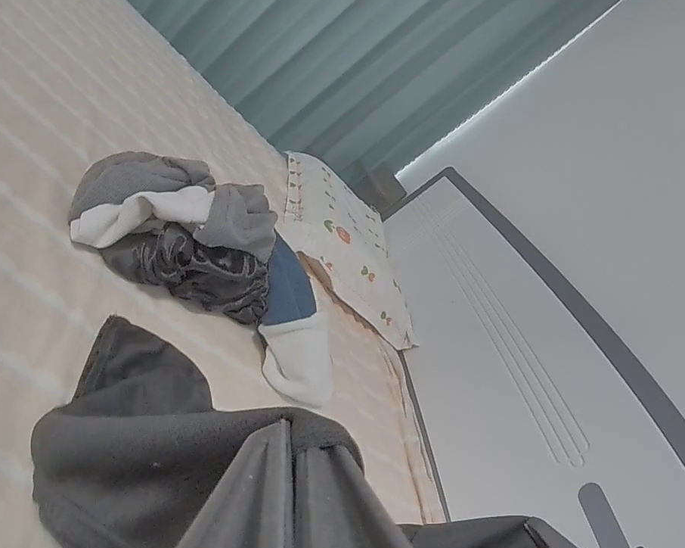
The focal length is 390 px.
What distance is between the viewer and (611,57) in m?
1.219

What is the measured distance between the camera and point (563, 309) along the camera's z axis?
79.1 cm

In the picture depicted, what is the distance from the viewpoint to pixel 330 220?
93.6 centimetres

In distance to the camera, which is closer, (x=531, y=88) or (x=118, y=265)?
(x=118, y=265)

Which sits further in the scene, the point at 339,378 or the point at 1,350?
the point at 339,378

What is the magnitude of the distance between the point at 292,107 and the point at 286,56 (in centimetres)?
21.8

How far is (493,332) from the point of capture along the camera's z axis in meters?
0.877

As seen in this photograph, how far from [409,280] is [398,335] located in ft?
0.767

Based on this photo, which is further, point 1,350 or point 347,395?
point 347,395

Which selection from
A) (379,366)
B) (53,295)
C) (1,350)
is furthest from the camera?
(379,366)

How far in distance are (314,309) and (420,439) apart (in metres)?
0.439

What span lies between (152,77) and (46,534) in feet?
3.005

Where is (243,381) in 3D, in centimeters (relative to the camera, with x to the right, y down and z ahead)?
(-12.4, 13.9, 48.4)

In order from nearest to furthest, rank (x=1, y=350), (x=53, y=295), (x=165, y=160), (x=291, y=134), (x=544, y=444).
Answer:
(x=1, y=350) < (x=53, y=295) < (x=165, y=160) < (x=544, y=444) < (x=291, y=134)

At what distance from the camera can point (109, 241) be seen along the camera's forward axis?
0.375 m

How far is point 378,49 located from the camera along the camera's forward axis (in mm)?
1477

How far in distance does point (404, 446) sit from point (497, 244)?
1.894ft

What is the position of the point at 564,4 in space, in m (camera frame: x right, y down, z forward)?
(1.041, -1.169, 1.414)

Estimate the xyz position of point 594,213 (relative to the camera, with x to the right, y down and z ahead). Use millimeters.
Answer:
(637, -137, 901)

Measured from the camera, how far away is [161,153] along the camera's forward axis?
2.042ft

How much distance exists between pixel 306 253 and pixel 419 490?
0.522 meters

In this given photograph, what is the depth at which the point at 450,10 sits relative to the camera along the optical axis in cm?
140.8

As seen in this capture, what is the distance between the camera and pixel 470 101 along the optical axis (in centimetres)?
165.5
